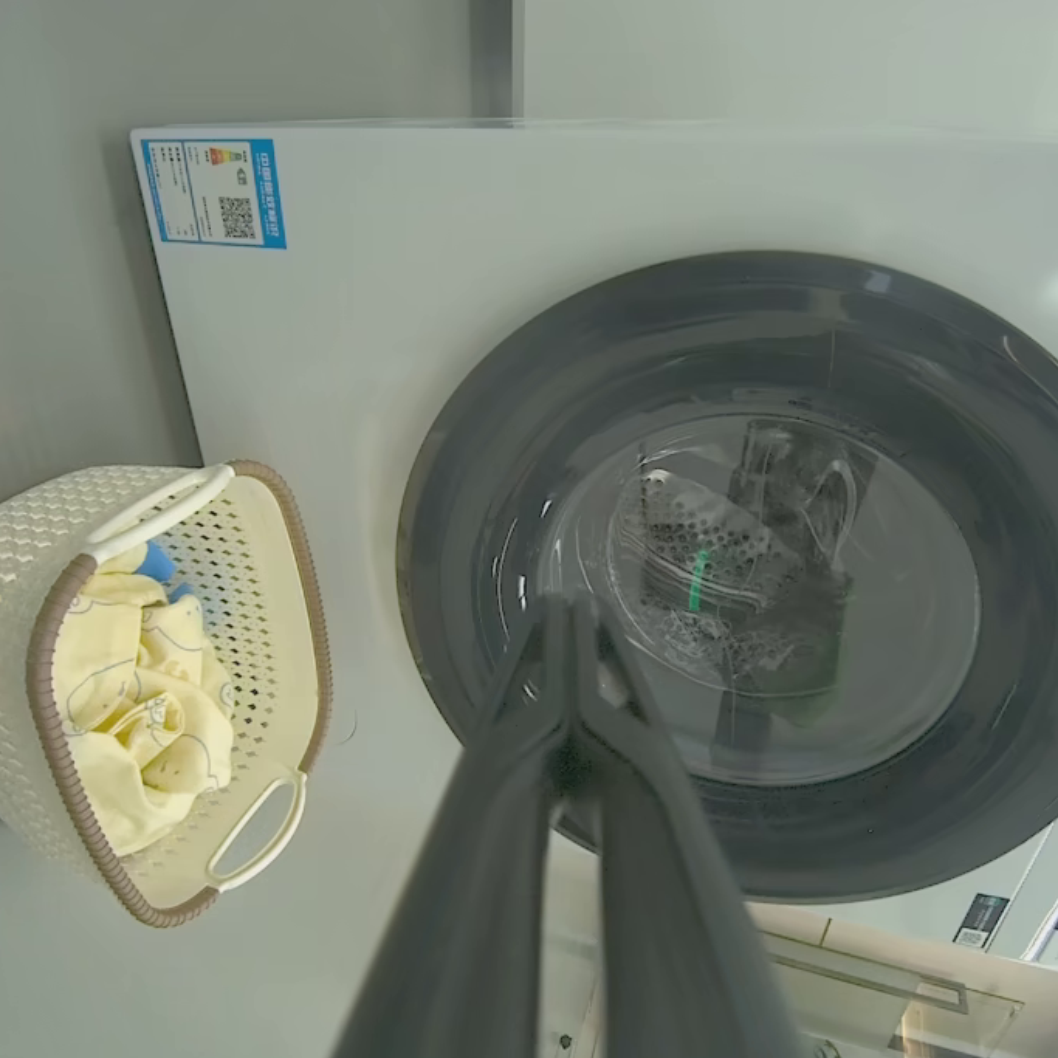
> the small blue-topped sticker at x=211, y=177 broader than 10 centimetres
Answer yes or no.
No.
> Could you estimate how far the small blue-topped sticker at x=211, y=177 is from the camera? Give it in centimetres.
46.7
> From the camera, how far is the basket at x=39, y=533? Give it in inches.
15.2
